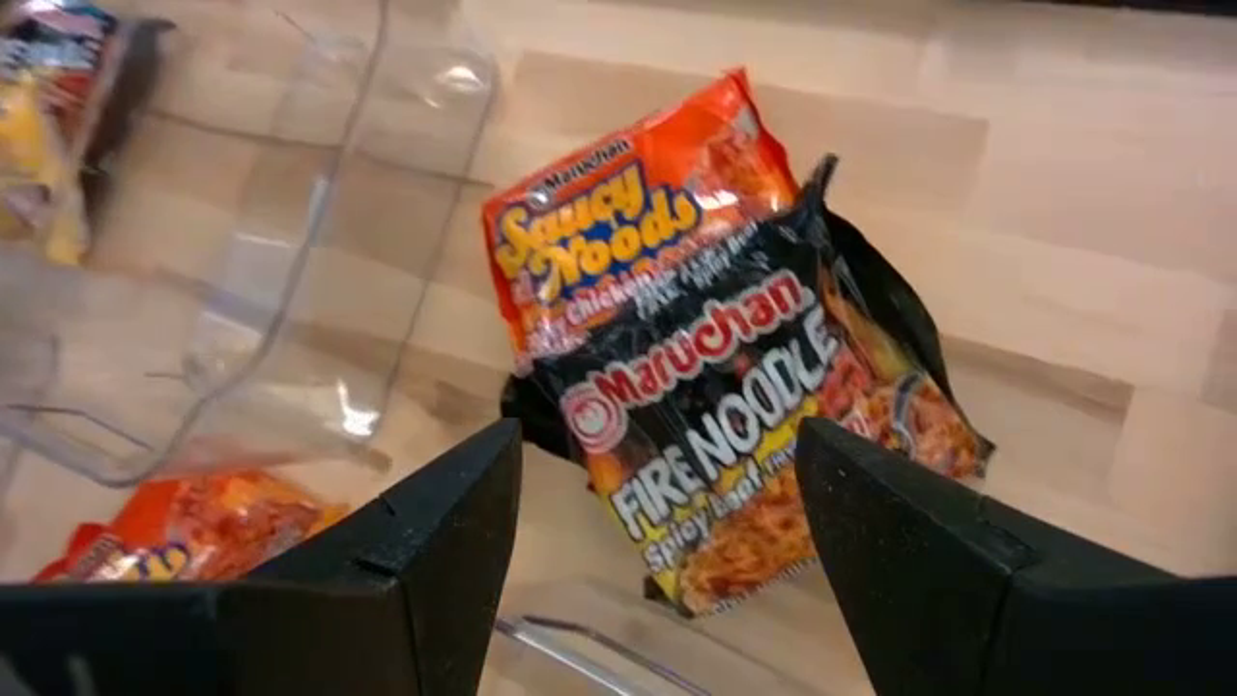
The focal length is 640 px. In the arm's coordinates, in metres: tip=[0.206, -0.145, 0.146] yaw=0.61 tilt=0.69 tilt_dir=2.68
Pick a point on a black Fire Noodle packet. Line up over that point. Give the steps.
Black Fire Noodle packet: pixel (776, 426)
Going straight down, the gripper lands at: (766, 475)
Offset right in the image ≈ 0.004 m
Offset up in the image ≈ 0.016 m
Image right, in the arm's axes = (cos(yaw), sin(yaw)) = (cos(0.61), sin(0.61)) = (0.820, 0.573)
Image up, in the arm's axes = (-sin(yaw), cos(yaw)) = (-0.573, 0.820)
Move = offset right × image right + offset up × image up = 0.004 × (0.820, 0.573) + 0.016 × (-0.573, 0.820) = (-0.006, 0.015) m
Goal = tip + move = (0.206, -0.145) + (-0.006, 0.015) = (0.200, -0.130) m
Distance to move = √((-0.006)² + 0.015²) = 0.016 m
Already lined up (within 0.02 m)? 0.016 < 0.02, so yes
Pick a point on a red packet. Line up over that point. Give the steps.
Red packet: pixel (619, 213)
Going straight down, the gripper lands at: (766, 475)
Offset right in the image ≈ -0.053 m
Offset up in the image ≈ 0.103 m
Image right, in the arm's axes = (cos(yaw), sin(yaw)) = (cos(0.61), sin(0.61)) = (0.820, 0.573)
Image up, in the arm's axes = (-sin(yaw), cos(yaw)) = (-0.573, 0.820)
Move = offset right × image right + offset up × image up = -0.053 × (0.820, 0.573) + 0.103 × (-0.573, 0.820) = (-0.102, 0.054) m
Goal = tip + move = (0.206, -0.145) + (-0.102, 0.054) = (0.104, -0.091) m
Distance to move = √((-0.102)² + 0.054²) = 0.115 m
Already lined up (within 0.02 m)? 0.115 ≥ 0.02, so no
